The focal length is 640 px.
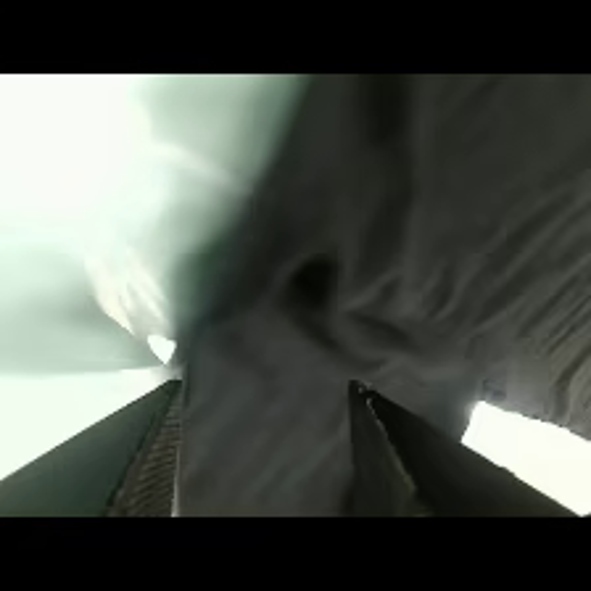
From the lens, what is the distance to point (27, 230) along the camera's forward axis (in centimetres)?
13.4

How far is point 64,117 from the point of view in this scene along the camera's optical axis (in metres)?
0.122

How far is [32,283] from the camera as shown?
14.4cm

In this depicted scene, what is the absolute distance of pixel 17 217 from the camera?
5.13 inches

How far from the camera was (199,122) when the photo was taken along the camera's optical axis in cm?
14.0

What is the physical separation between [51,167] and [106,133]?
0.043ft

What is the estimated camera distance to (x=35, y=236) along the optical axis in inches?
5.34

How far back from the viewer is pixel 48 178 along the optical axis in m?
0.128

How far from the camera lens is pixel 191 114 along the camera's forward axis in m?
0.138

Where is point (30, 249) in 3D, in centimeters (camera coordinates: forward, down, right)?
(13.7, -1.2, -5.3)

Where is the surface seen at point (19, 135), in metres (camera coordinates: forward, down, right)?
(0.119, -0.032, -0.048)

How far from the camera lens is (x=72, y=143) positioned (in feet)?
0.413

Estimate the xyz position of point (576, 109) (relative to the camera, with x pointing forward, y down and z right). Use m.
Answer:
(0.217, -0.067, 0.103)
